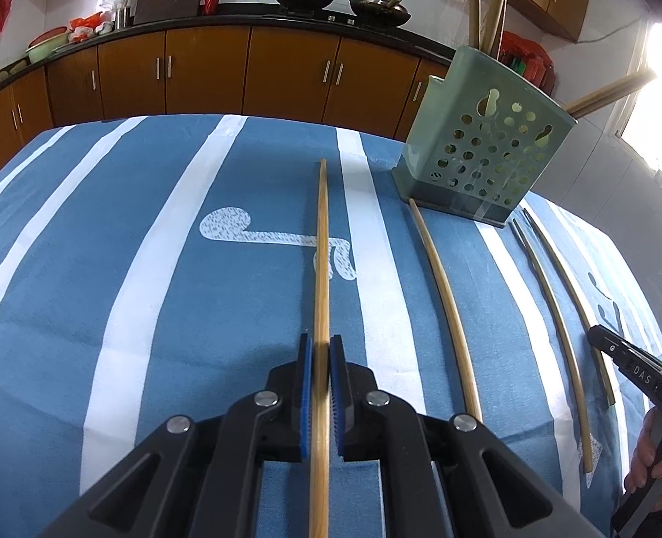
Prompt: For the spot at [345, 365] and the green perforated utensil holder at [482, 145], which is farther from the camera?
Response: Of the spot at [345, 365] and the green perforated utensil holder at [482, 145], the one sitting further away is the green perforated utensil holder at [482, 145].

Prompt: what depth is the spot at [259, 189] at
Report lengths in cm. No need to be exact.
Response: The camera sees the spot at [259, 189] at a depth of 20 centimetres.

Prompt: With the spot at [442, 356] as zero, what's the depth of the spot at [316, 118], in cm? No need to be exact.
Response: Relative to the spot at [442, 356], the spot at [316, 118] is further back by 108 centimetres.

